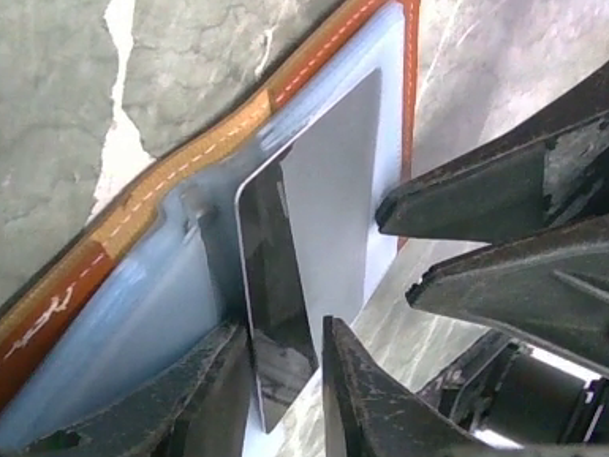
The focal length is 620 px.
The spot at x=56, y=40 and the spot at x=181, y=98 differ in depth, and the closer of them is the spot at x=56, y=40.
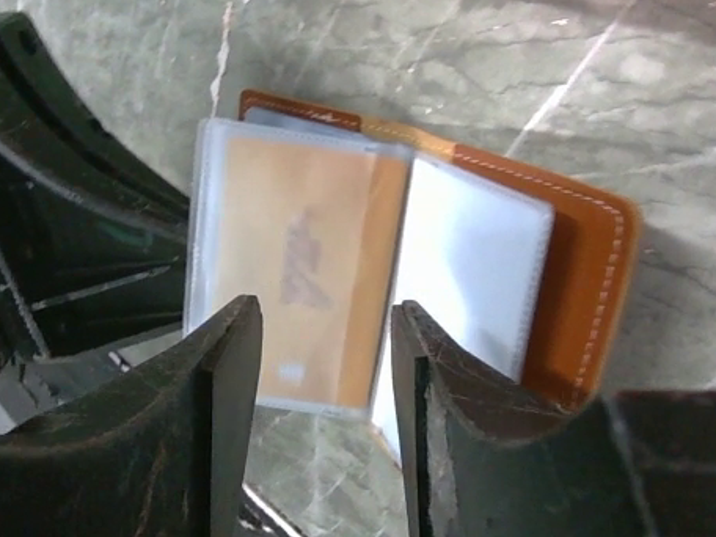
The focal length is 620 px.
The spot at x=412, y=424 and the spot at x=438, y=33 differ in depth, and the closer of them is the spot at x=412, y=424.
